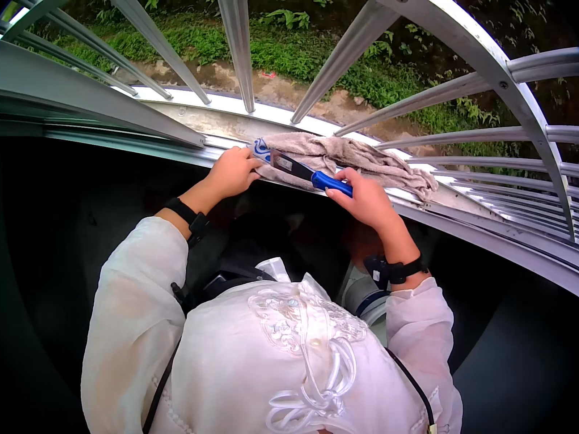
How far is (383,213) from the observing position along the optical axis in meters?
0.321

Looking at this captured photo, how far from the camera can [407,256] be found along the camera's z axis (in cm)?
30.5

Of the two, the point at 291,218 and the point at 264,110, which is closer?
the point at 264,110

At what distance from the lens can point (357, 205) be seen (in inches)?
13.48

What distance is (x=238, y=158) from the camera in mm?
402

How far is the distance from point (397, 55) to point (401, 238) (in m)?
2.139

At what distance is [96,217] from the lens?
153.3 cm

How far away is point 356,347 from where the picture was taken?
0.197 meters

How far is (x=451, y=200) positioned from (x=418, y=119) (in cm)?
187.5

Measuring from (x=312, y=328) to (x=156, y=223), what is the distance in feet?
0.795

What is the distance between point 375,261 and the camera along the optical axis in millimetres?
361

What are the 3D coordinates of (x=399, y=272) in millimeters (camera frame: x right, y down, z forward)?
(176, 90, 316)

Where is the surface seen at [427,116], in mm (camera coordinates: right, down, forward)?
(1522, -1067, 1896)

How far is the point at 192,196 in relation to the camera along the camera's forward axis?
332mm

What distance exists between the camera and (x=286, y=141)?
47.2 cm

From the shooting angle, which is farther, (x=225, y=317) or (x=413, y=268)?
(x=413, y=268)

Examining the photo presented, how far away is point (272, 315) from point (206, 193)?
8.81 inches

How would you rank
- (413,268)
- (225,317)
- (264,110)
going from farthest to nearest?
(264,110) > (413,268) > (225,317)

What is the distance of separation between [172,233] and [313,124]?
40.8 cm

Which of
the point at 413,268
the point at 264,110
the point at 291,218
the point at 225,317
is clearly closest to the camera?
the point at 225,317

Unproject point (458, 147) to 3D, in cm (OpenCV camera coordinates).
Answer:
(207.6, -80.9, 202.9)

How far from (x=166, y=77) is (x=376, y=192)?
222.1 cm
